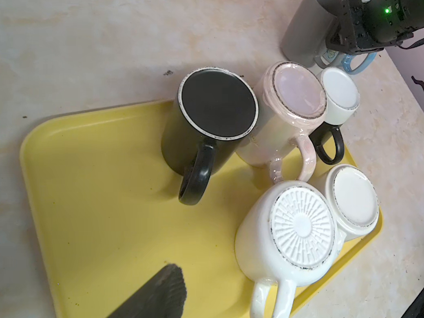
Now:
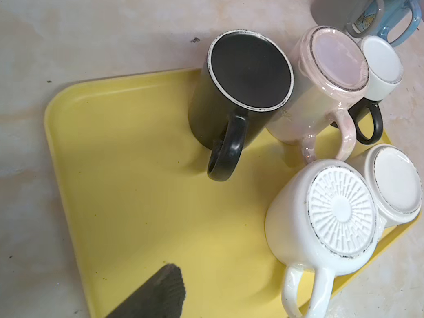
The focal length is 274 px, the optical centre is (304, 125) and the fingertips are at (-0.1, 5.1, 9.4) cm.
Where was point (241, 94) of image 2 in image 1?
[210, 125]
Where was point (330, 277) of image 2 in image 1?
[291, 288]
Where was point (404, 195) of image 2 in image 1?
[361, 210]
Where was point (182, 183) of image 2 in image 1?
[154, 208]
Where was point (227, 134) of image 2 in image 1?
[196, 161]
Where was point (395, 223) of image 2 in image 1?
[355, 236]
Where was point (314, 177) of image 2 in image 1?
[277, 197]
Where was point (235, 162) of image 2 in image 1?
[204, 186]
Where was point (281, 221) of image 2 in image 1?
[249, 239]
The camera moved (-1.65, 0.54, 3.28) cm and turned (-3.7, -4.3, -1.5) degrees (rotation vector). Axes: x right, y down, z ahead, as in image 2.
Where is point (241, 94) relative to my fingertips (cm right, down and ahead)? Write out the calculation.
Match in image 1: (210, 125)
Lens distortion: small, but non-square pixels can throw off triangulation
Depth by eye ~ 22.7 cm
Right of the camera ~ -5.2 cm
Down from the camera ~ -2.4 cm
Offset = (right, down, depth) - fingertips = (-5.2, -2.4, 22.7) - (-0.1, 5.1, 9.4) = (-5.1, -7.5, 13.3) cm
Between the fingers? no
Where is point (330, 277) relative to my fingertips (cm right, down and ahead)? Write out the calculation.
Match in image 1: (291, 288)
Lens distortion: small
Corrected for the turn = (291, 288) rotated by (3.7, 4.3, 1.5) degrees = (308, 265)
Disparity in x = 308 - 330 = -22 px
Pixels from centre = 308 - 304 = 4 px
Depth = (focal length * move right - pixels from centre * move ahead) / disparity = (274 * (-1.65) - 4 * 3.28) / (-22) = (-452.1 - 13.12) / (-22) = -465.22 / (-22) = 21.1 cm
Right of the camera ~ 1.9 cm
Down from the camera ~ 10.9 cm
Offset = (right, down, depth) - fingertips = (1.9, 10.9, 21.1) - (-0.1, 5.1, 9.4) = (2.0, 5.8, 11.7) cm
Between the fingers? no
